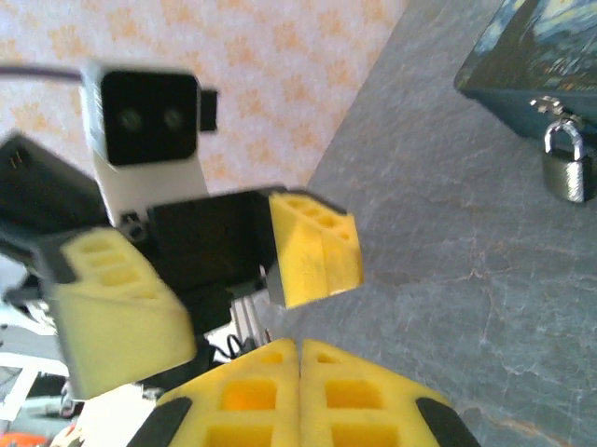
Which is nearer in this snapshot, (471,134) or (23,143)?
(23,143)

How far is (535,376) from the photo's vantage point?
0.210 m

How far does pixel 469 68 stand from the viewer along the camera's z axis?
269mm

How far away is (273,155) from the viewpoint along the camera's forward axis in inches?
28.97

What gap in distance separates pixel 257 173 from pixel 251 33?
26.1 centimetres

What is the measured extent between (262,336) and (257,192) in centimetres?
41.7

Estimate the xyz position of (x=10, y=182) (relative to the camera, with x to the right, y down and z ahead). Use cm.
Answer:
(-15.2, -2.0, 18.9)

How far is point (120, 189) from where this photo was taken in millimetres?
166

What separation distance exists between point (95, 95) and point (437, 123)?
35.8 centimetres

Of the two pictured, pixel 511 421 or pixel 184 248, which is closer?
pixel 184 248

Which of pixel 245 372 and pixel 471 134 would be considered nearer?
pixel 245 372

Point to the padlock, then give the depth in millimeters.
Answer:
[567, 166], 222 millimeters

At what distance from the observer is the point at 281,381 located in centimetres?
7.0

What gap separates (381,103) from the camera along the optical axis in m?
0.561

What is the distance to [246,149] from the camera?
71.9 cm

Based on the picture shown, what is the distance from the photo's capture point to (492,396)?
225mm

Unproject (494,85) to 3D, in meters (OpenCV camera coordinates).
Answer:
(0.126, -0.088, 0.236)

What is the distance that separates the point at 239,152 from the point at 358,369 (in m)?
0.678
